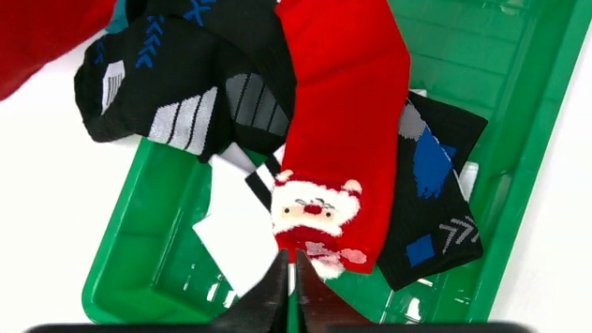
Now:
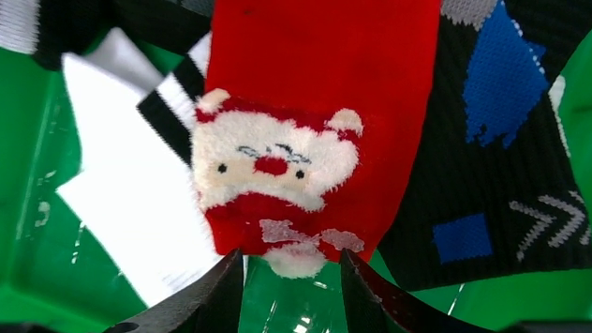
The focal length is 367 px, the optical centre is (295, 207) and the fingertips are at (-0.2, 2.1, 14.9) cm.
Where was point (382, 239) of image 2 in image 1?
[379, 255]
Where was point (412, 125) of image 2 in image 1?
[388, 188]
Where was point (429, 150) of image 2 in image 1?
[399, 202]
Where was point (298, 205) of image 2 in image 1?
[327, 232]
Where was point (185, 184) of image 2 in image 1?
[267, 221]
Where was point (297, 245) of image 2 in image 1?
[327, 257]
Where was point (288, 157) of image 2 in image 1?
[322, 205]
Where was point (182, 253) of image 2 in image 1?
[260, 263]
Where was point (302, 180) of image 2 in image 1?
[329, 218]
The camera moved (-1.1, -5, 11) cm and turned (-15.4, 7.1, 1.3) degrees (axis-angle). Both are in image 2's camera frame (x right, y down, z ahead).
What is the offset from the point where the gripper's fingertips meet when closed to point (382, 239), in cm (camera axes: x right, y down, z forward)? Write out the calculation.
Match in image 1: (379, 255)
Lens distortion: small
Corrected for the turn = (379, 255) rotated by (15.4, -7.1, -1.3) degrees = (332, 154)
Parallax in y = 154 - 239 = -85 px
Pixels from centre = 154 - 207 = -53 px
Depth = (focal length * move down - pixels from centre * move ahead) / parallax = (367 * (-5) - (-53) * 11) / (-85) = (-1835 - (-583)) / (-85) = -1252 / (-85) = 14.7 cm
Right of the camera = (x - centre x) * depth / focal length = (382 - 295) * 14.7 / 367 = 3.5 cm
Down from the camera = (y - centre y) * depth / focal length = (239 - 207) * 14.7 / 367 = 1.3 cm
From the fingertips = (right, down, depth) - fingertips = (3.5, 1.3, 14.7) - (-0.2, 2.1, 14.9) = (3.7, -0.8, -0.2) cm
Is that point where the fingertips would close? maybe
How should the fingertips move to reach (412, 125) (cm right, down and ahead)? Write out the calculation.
Match in image 1: (388, 188)
Lens distortion: small
Corrected for the turn = (388, 188) rotated by (15.4, -7.1, -1.3) degrees = (343, 85)
Parallax in x = 343 - 412 = -69 px
Pixels from centre = 343 - 295 = 48 px
Depth = (focal length * move right - pixels from centre * move ahead) / parallax = (367 * (-1.1) - 48 * 11) / (-69) = (-403.7 - 528) / (-69) = -931.7 / (-69) = 13.5 cm
Right of the camera = (x - centre x) * depth / focal length = (412 - 295) * 13.5 / 367 = 4.3 cm
Down from the camera = (y - centre y) * depth / focal length = (125 - 207) * 13.5 / 367 = -3.0 cm
From the fingertips = (right, down, depth) - fingertips = (4.3, -3.0, 13.5) - (-0.2, 2.1, 14.9) = (4.5, -5.1, -1.4) cm
Is that point where the fingertips would close? no
